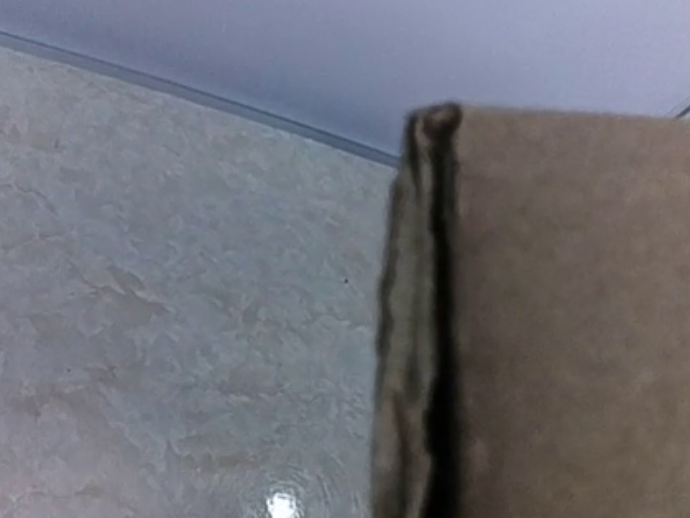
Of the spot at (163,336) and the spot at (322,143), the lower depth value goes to the spot at (163,336).
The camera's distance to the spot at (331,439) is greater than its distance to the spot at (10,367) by 11.5 cm.
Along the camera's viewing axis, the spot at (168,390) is 35.5 cm out.
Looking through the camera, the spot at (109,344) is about 34.6 cm away.
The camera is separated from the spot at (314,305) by 47.9 cm.
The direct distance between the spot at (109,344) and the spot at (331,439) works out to 17.1 cm.
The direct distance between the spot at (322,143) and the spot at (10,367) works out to 40.5 cm.
